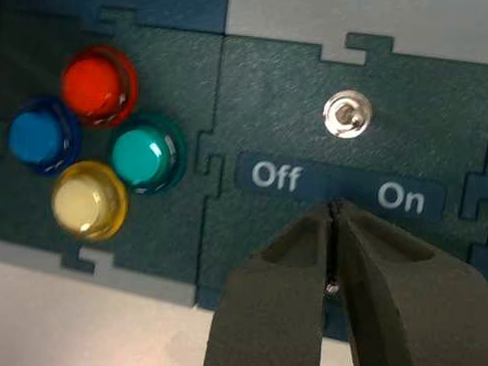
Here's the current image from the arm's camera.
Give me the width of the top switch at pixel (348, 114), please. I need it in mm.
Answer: around 18mm
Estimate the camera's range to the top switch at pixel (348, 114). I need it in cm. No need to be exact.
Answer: around 15cm
